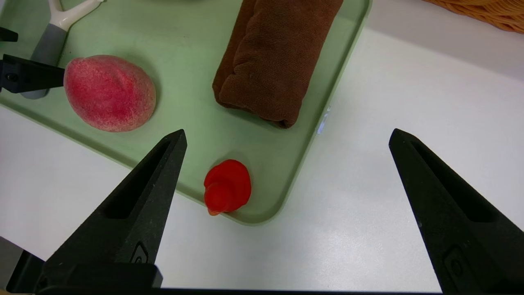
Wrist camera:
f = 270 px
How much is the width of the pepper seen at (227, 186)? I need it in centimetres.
4.3 cm
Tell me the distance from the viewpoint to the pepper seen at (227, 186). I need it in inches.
9.5 in
